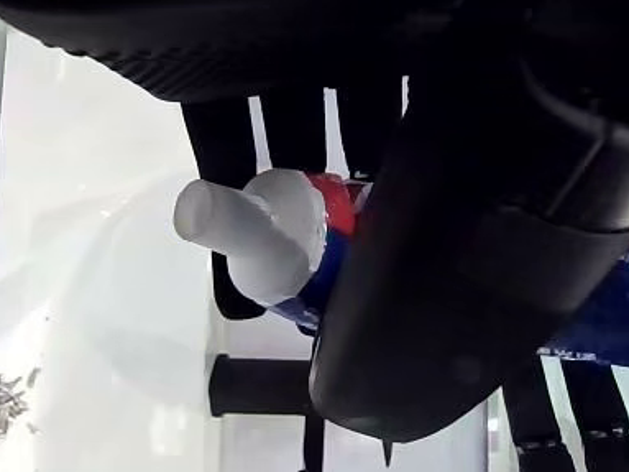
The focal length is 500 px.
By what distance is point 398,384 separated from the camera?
0.065m

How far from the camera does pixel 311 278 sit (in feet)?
0.293

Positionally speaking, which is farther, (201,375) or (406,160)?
(201,375)

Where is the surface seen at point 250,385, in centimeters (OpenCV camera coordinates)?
(-6.8, 15.8, 51.7)

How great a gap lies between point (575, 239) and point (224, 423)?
0.597 meters

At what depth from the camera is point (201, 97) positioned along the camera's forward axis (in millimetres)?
82

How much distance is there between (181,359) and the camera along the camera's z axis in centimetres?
48.9

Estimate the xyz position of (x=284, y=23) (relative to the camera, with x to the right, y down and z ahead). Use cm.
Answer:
(-0.3, -2.2, 5.5)

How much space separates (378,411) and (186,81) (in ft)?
0.182

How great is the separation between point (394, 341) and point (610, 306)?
0.051 meters

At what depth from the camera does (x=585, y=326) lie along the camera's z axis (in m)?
0.089

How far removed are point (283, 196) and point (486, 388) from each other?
51 mm

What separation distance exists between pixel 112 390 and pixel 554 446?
410 millimetres

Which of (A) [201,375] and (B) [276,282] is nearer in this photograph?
(B) [276,282]

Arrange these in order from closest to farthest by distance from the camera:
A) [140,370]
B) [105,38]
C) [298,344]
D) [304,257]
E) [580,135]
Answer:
1. [580,135]
2. [105,38]
3. [304,257]
4. [140,370]
5. [298,344]

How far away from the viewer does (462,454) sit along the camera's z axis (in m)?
0.568

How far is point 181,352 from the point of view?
48.9cm

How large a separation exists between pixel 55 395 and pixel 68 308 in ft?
0.256

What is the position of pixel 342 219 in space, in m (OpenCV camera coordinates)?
(0.005, -0.003, 0.096)

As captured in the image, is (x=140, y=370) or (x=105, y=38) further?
(x=140, y=370)

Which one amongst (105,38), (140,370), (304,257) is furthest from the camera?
(140,370)

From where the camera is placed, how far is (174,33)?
2.29 inches

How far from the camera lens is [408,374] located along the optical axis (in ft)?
0.208
